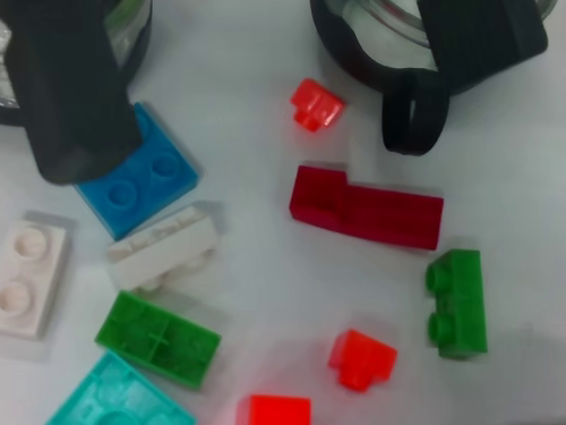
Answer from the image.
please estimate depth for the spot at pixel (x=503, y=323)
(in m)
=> approx. 0.226 metres
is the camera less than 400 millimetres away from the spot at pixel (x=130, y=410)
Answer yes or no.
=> yes
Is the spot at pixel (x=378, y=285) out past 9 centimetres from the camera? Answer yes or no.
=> yes
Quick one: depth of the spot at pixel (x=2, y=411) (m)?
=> approx. 0.191 metres
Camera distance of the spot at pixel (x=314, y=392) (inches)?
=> approx. 8.2 inches
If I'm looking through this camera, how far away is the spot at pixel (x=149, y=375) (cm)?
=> approx. 19.9 centimetres
